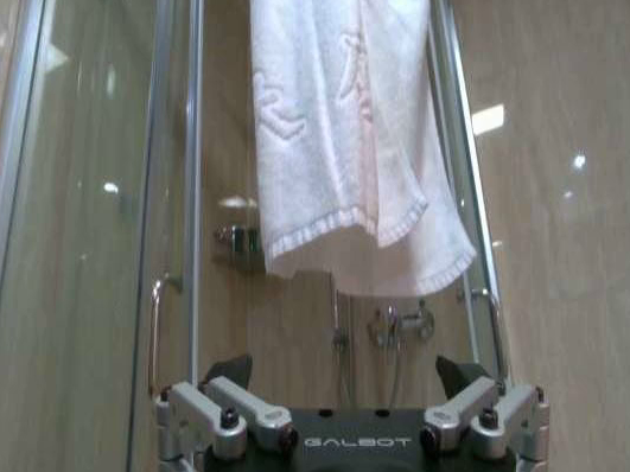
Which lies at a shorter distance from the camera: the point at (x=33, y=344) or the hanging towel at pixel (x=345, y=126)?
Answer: hanging towel at pixel (x=345, y=126)
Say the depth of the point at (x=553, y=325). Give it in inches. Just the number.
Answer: 40.4
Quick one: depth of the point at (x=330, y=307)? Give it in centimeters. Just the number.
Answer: 134.5
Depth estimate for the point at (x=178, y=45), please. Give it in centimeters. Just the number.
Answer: 68.3
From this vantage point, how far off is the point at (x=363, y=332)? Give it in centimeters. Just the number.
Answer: 127.5
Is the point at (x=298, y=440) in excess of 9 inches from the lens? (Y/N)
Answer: N
